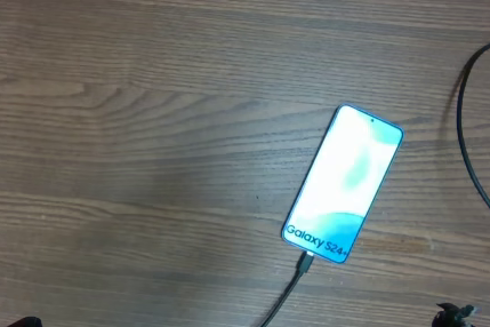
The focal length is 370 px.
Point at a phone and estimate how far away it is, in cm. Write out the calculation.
Pixel: (359, 148)
Endpoints: (311, 251), (373, 115)
Apparent size = sqrt((373 - 311)**2 + (251 - 115)**2) = 149 px
Real size ~ 15.7 cm
Distance from the camera = focal length * real size / apparent size = 370 * 15.7 / 149 = 39.0 cm
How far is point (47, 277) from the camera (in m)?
0.405
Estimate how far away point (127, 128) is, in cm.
39.6
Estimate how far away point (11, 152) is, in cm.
39.7
